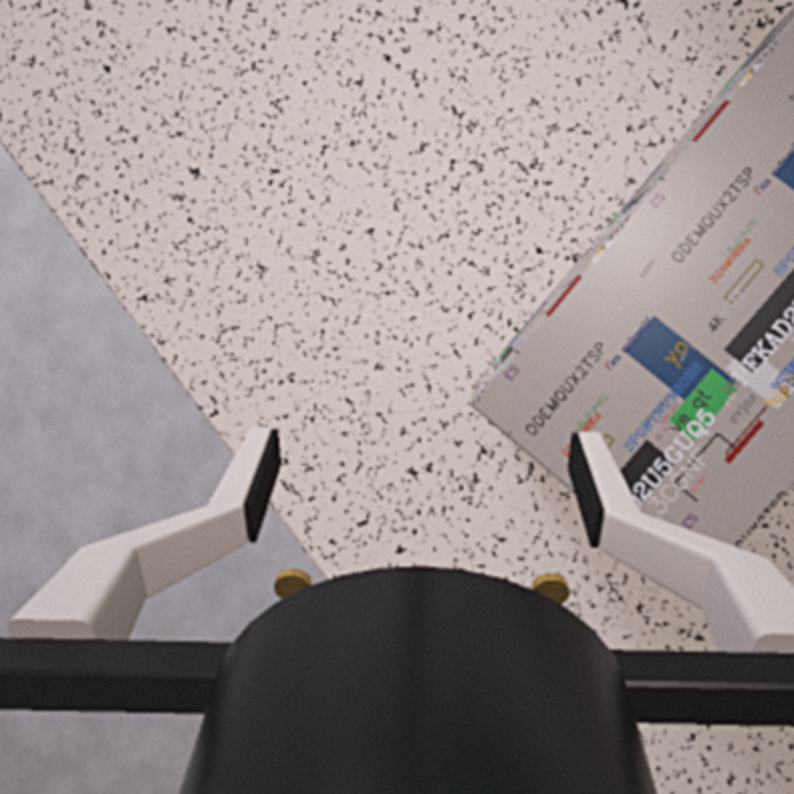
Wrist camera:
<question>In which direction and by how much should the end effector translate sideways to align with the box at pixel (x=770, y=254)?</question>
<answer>Right: 96 millimetres</answer>
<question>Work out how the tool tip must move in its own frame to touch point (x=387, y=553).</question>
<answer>Left: 15 millimetres, down: 110 millimetres, forward: 80 millimetres</answer>
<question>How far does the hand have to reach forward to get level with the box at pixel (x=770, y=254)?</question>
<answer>53 millimetres</answer>
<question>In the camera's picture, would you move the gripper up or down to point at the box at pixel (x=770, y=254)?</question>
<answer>Up</answer>
